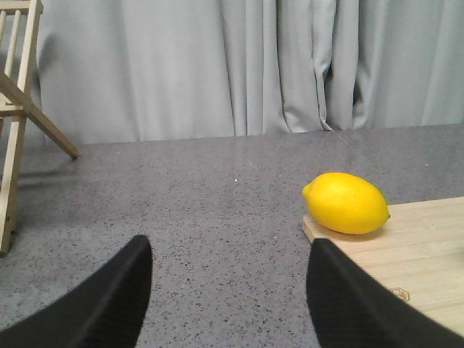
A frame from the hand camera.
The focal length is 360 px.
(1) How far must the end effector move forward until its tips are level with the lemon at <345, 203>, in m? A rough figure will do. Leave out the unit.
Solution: 0.23
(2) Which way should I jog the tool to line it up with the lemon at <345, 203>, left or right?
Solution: right
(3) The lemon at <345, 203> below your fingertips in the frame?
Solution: no
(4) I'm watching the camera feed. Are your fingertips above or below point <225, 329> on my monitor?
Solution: above
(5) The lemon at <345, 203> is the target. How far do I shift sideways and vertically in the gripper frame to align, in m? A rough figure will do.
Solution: 0.12 to the right / 0.10 down
